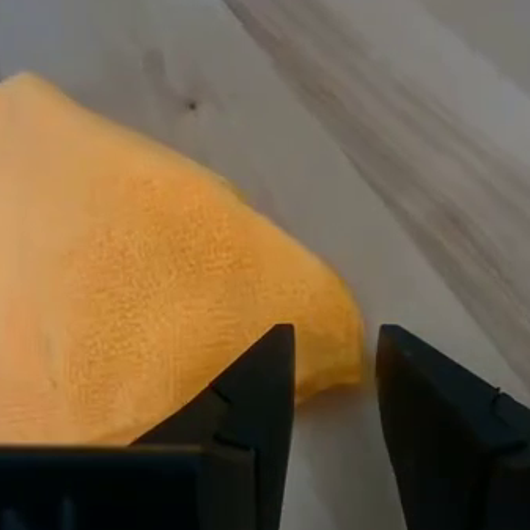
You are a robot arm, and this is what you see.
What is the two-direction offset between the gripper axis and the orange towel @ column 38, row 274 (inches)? left: 3.4; up: 0.0
